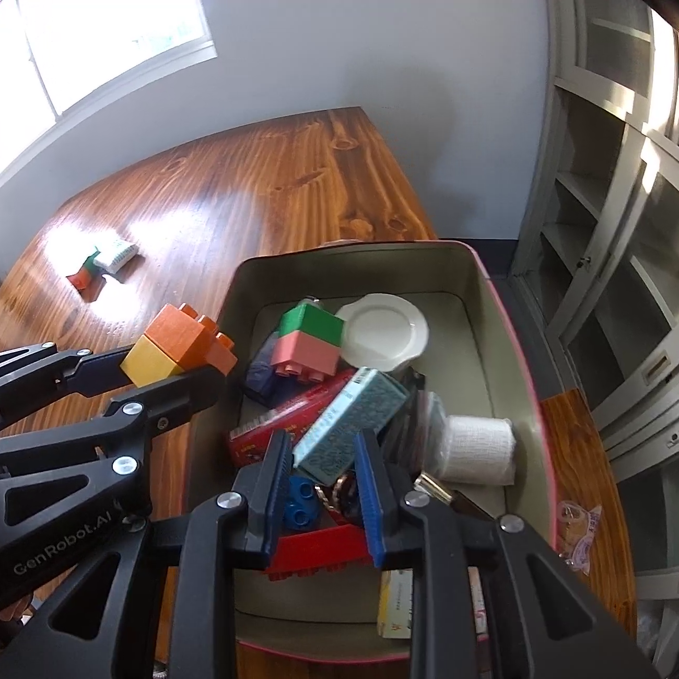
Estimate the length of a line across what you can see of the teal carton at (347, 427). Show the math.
True size ≈ 6.5 cm
Endpoints: (307, 476), (390, 376)
Apparent size = √((390 - 307)² + (476 - 376)²) = 130 px
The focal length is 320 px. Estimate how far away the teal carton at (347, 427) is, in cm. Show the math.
Depth = focal length × true size / apparent size = 320 × 6.5 / 130 = 16.0 cm
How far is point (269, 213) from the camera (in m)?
0.357
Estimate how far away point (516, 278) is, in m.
1.142
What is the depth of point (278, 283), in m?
0.244
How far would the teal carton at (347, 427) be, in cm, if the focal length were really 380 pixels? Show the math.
Depth = focal length × true size / apparent size = 380 × 6.5 / 130 = 19.0 cm
